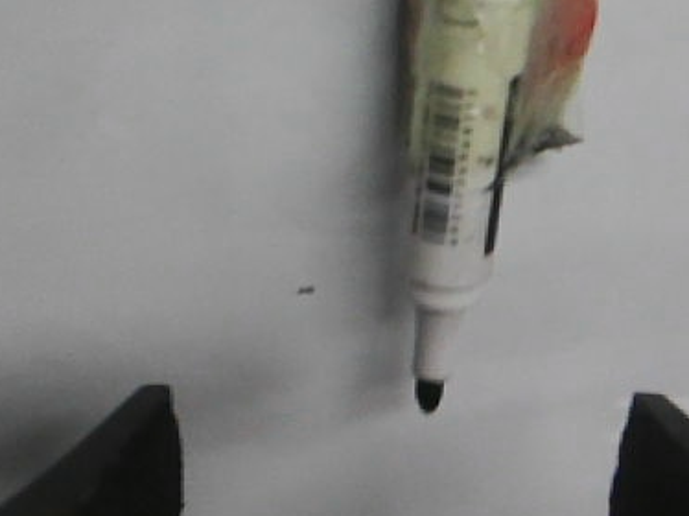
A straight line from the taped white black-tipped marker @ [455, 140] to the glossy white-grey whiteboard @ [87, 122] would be 2.4 inches long.
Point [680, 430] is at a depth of 4.0 inches.
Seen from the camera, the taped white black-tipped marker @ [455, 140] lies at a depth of 5.0 inches.
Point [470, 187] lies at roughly 5.2 inches from the camera.
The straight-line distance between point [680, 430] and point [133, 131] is 3.8 inches.
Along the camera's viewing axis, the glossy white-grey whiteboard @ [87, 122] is 5.9 inches out.
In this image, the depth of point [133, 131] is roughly 5.9 inches.
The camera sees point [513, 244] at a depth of 6.5 inches.
